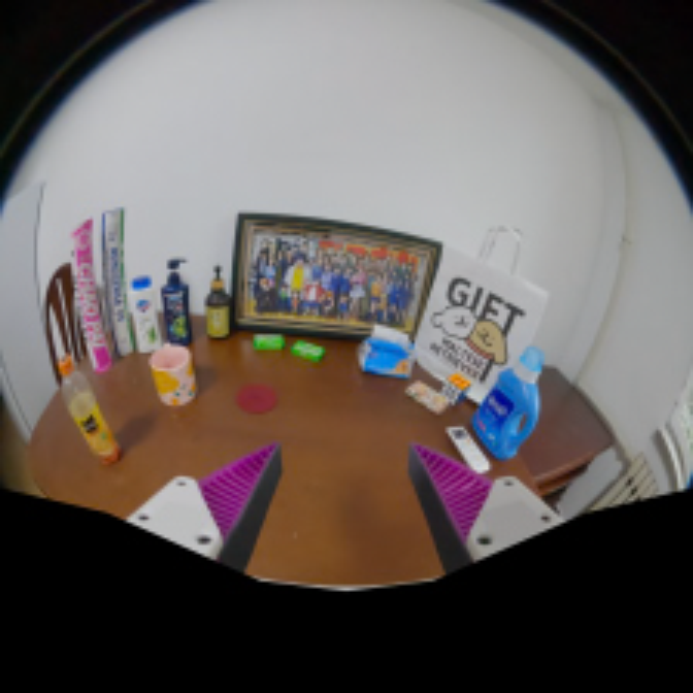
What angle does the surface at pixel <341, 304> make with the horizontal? 81 deg
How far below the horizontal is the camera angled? 29 deg
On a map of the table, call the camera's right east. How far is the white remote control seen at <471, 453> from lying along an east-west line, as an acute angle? 71 deg
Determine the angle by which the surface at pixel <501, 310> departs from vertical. 2 deg
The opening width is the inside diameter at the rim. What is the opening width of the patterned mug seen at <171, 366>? 3.4 in
